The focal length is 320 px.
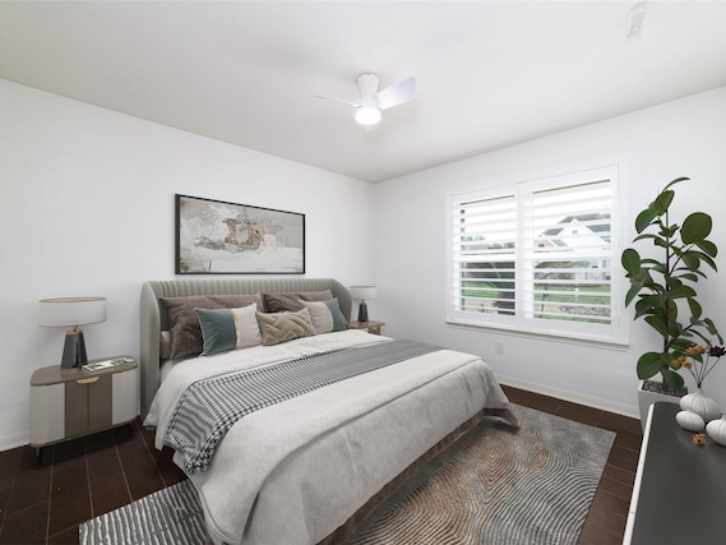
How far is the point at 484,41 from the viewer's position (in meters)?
1.98

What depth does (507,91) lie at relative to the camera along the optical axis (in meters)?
2.52

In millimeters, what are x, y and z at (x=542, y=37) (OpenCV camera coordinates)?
(1085, -1418, 1964)

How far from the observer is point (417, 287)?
14.8 feet

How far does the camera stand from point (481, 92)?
253 centimetres

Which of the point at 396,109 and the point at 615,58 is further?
the point at 396,109

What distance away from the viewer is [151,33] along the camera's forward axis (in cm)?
190

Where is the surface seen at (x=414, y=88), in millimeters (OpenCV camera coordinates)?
(316, -1144, 2017)

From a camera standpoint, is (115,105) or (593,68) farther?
(115,105)

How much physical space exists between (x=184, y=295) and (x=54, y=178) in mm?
1310

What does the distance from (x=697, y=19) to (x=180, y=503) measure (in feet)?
13.0

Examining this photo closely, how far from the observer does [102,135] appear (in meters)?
2.71

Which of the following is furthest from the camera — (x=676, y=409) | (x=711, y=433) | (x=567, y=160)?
(x=567, y=160)

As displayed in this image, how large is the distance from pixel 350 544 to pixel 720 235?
336 cm

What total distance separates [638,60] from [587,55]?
387 mm

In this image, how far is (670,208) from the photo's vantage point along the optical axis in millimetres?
2722

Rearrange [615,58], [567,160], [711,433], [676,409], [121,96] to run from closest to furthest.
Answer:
[711,433]
[676,409]
[615,58]
[121,96]
[567,160]

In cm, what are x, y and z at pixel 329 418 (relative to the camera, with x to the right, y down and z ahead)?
(-16, 70, 156)

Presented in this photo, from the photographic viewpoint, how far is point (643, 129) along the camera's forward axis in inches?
111

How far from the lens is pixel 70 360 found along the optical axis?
234 centimetres

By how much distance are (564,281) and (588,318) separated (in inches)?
15.9

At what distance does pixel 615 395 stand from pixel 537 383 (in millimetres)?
660

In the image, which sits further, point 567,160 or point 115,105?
point 567,160
